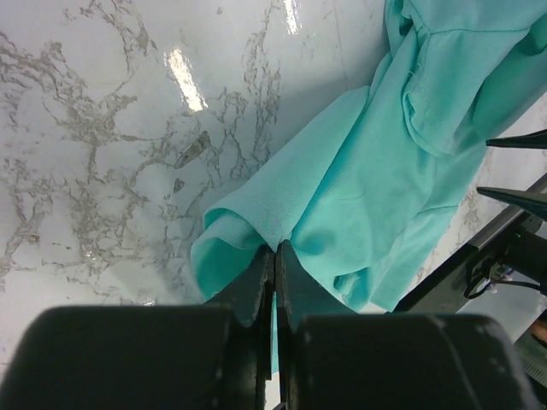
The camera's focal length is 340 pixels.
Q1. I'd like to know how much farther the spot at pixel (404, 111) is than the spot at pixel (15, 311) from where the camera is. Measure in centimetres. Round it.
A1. The spot at pixel (404, 111) is 6 centimeters farther back.

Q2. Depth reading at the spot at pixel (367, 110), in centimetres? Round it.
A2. 22 centimeters from the camera.

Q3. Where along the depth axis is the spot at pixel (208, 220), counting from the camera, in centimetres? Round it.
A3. It's about 16 centimeters away.

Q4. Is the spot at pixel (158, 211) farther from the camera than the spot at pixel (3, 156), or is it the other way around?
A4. The spot at pixel (158, 211), by depth.

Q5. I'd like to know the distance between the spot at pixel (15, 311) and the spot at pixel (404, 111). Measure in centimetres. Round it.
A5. Looks like 26 centimeters.

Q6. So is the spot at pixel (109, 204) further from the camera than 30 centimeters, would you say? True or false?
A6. False.

